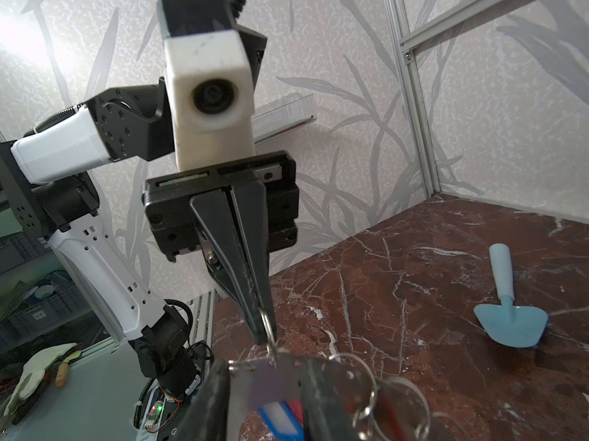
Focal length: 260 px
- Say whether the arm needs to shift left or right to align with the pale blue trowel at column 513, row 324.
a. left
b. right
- b.
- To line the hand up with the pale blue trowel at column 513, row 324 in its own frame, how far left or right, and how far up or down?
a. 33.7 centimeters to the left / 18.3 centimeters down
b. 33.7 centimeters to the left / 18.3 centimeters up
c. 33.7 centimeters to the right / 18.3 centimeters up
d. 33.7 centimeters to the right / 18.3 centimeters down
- d.
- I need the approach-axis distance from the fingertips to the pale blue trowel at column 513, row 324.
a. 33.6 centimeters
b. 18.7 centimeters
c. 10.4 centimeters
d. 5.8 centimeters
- b.
